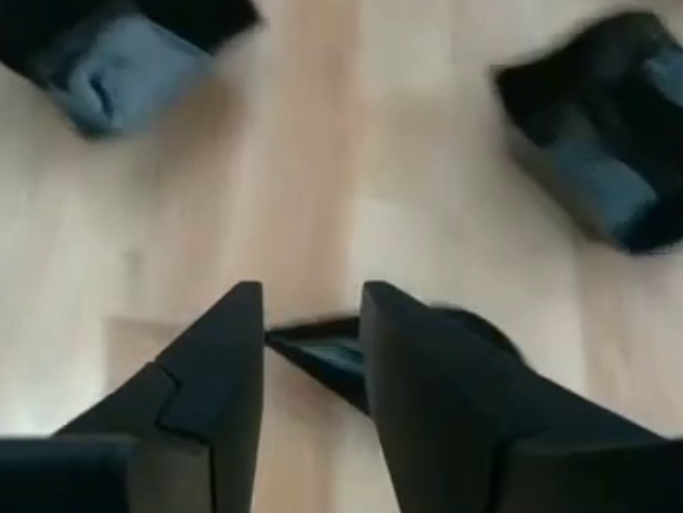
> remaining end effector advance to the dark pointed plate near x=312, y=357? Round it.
8 cm
